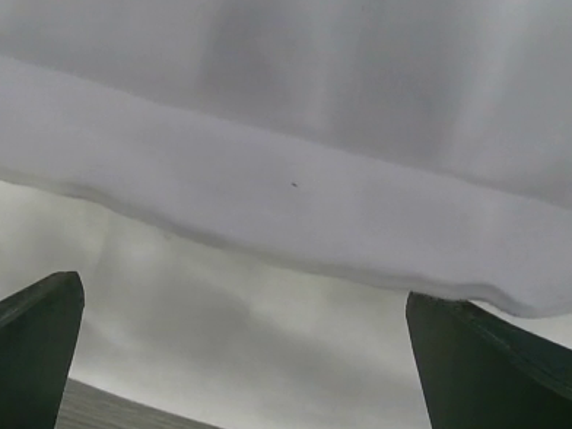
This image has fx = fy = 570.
* **Euclidean the spot at (x=423, y=311)–the spot at (x=212, y=260) (centimeters):** 6.0
* **the spot at (x=132, y=148) depth from viewpoint (centimeters):** 14.5
* **direct distance the spot at (x=132, y=148)–the spot at (x=425, y=228) (centimeters):** 7.8
